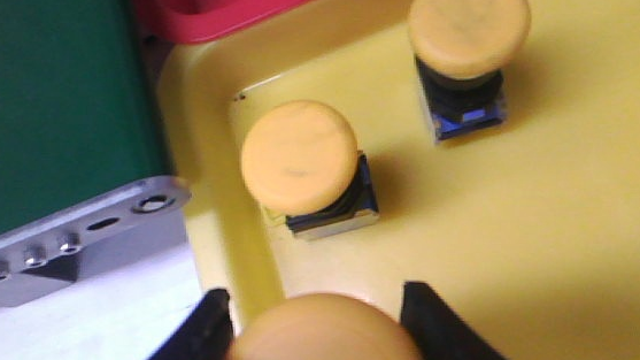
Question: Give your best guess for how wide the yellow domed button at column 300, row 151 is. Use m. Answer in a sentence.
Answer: For the yellow domed button at column 300, row 151, the width is 0.038 m.

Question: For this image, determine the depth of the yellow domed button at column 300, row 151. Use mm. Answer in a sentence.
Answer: Along the camera's viewing axis, the yellow domed button at column 300, row 151 is 178 mm out.

